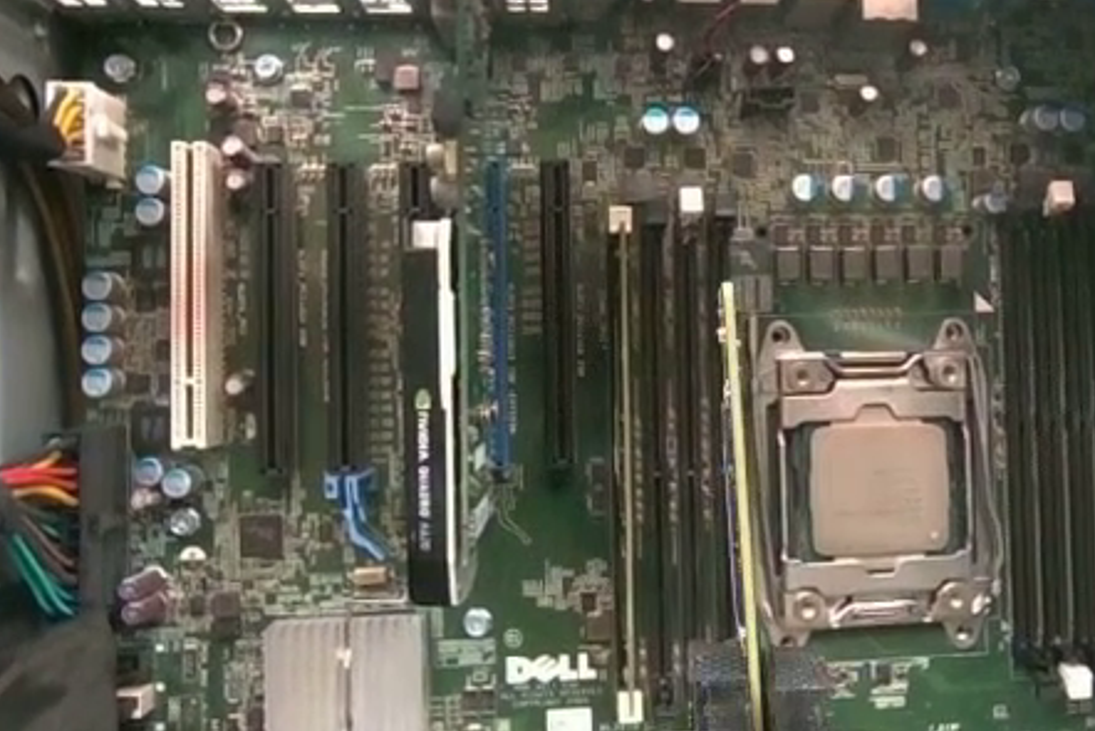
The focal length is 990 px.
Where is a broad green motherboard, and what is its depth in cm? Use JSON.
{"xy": [313, 620], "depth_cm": 28.0}
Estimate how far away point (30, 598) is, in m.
0.245
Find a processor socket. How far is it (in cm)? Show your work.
Position in the image: (885, 536)
Endpoints: (876, 353), (876, 625)
Size in the image = 625 - 353 = 272 px
True size ~ 8.3 cm
Depth = focal length * true size / size in the image = 990 * 8.3 / 272 = 30.2 cm
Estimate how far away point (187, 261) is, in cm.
27.2
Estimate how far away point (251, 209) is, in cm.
28.5
